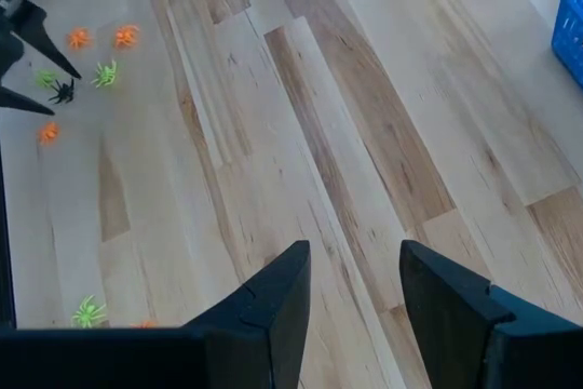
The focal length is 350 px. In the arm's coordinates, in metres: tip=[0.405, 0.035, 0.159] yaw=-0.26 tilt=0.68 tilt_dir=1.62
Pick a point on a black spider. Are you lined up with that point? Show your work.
Black spider: at (65, 90)
Going straight down, the gripper lands at: (394, 280)
Error right in the picture ≈ -0.345 m
Error up in the picture ≈ 0.206 m
Picture right, in the arm's axes = (cos(yaw), sin(yaw)) = (cos(-0.26), sin(-0.26)) = (0.966, -0.257)
Picture up, in the arm's axes = (-sin(yaw), cos(yaw)) = (0.257, 0.966)
Move = error right × picture right + error up × picture up = -0.345 × (0.966, -0.257) + 0.206 × (0.257, 0.966) = (-0.280, 0.288) m
Target = tip + move = (0.405, 0.035) + (-0.280, 0.288) = (0.125, 0.323) m
Length of the move = √((-0.280)² + 0.288²) = 0.402 m
Lined up (within 0.02 m)? 0.402 ≥ 0.02, so no
